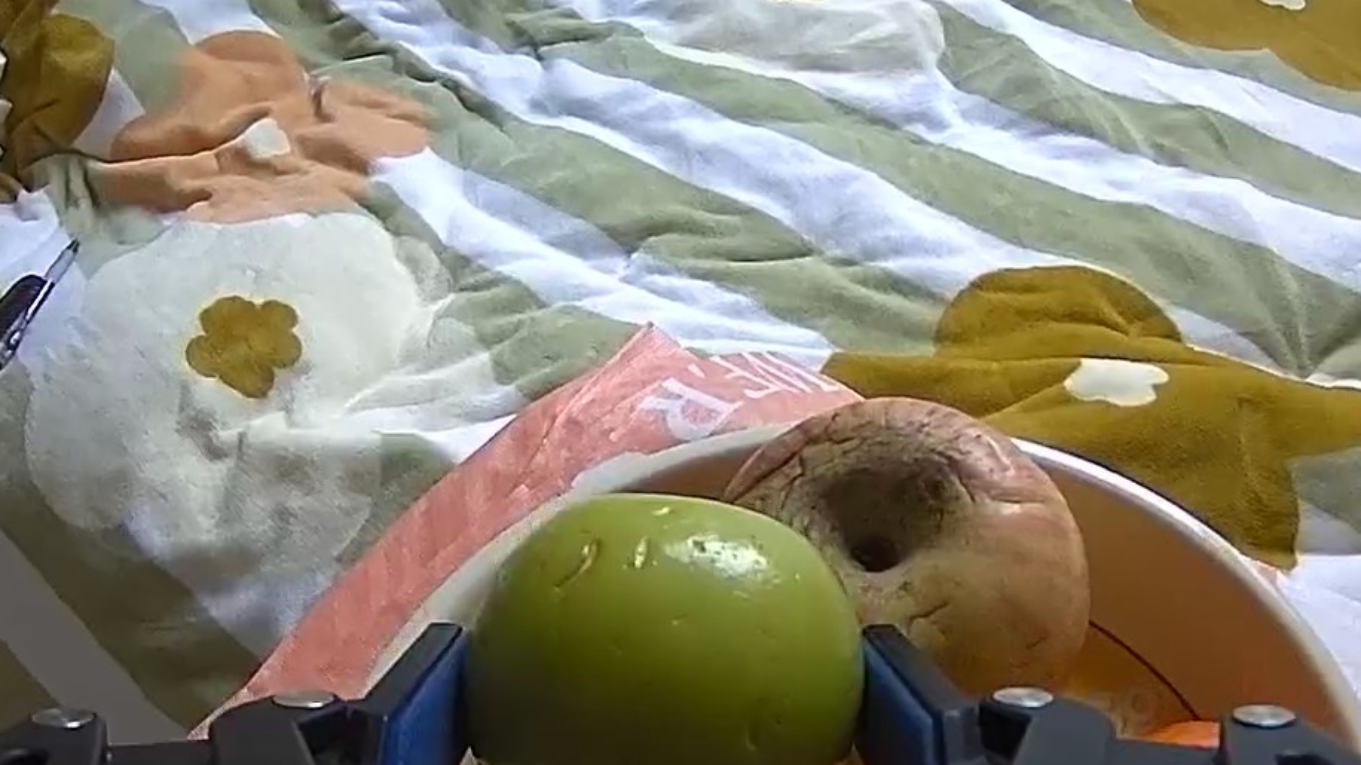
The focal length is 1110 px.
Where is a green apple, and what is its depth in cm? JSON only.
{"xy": [667, 654], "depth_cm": 11.7}
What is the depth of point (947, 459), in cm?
18.8
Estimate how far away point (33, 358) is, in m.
0.608
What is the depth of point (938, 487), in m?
0.185
